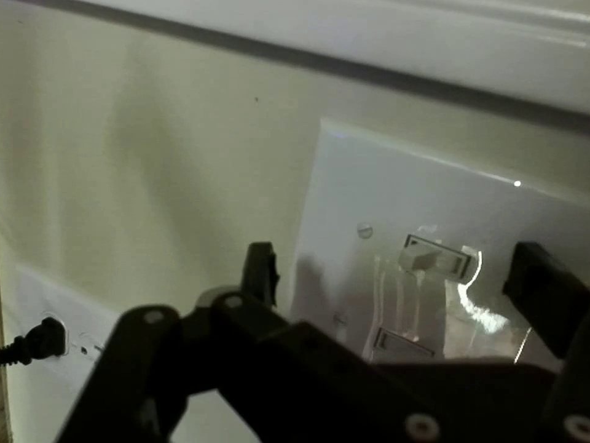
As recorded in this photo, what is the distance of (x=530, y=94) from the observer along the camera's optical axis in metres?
0.138

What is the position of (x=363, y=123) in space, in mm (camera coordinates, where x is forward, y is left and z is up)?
(178, -27, 39)

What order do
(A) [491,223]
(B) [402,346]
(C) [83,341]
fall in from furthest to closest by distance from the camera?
(C) [83,341] → (B) [402,346] → (A) [491,223]

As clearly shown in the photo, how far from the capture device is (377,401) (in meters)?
0.073

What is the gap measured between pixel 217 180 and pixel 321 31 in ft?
0.294

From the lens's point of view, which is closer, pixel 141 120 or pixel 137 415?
pixel 137 415

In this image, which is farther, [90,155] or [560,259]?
[90,155]

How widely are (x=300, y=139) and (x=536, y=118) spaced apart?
91 mm

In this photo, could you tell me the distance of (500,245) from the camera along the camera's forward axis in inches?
6.42

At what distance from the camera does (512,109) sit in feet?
0.495

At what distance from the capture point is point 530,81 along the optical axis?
137 mm

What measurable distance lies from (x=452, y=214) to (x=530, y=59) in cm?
5.9

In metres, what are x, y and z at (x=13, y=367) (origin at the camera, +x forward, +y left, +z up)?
(0.372, 0.227, -0.117)

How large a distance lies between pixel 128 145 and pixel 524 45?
194 millimetres

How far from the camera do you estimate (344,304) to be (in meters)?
0.204

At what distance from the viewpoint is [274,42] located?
173mm

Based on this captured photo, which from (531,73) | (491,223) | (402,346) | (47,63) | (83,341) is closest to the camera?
(531,73)

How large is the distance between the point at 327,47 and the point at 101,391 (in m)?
0.131

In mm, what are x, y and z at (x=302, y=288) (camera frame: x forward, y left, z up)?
(212, -3, -32)

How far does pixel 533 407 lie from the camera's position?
0.081 meters

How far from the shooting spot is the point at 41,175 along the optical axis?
11.40 inches

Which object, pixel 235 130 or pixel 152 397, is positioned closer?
pixel 152 397

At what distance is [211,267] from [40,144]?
0.139 meters
